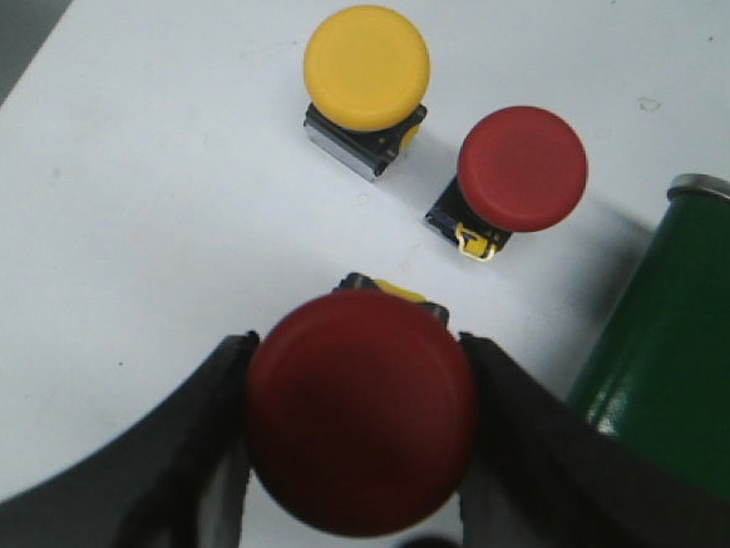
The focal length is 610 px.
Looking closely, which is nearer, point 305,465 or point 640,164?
point 305,465

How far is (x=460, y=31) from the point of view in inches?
10.29

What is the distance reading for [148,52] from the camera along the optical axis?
256 mm

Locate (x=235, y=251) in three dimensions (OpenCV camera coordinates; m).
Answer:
(-0.053, -0.009, 0.252)

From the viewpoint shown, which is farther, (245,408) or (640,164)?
(640,164)

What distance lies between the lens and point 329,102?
18.1 centimetres

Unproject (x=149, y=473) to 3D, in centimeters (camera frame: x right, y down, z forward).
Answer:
(-2.5, 2.3, 7.3)

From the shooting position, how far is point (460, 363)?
0.107m

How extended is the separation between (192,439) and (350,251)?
0.174 m

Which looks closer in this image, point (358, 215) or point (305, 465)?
point (305, 465)

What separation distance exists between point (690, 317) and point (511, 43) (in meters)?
0.140

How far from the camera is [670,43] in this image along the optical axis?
0.264 metres

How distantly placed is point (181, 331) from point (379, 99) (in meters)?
0.128

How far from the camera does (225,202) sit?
0.830ft

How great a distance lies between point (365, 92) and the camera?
181mm

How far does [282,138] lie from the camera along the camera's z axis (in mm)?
256

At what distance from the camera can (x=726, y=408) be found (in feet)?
0.605

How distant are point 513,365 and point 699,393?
0.105 m

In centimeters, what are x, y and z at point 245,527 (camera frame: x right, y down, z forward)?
(-4.6, 9.8, 24.5)

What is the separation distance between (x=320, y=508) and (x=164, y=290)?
0.552 feet
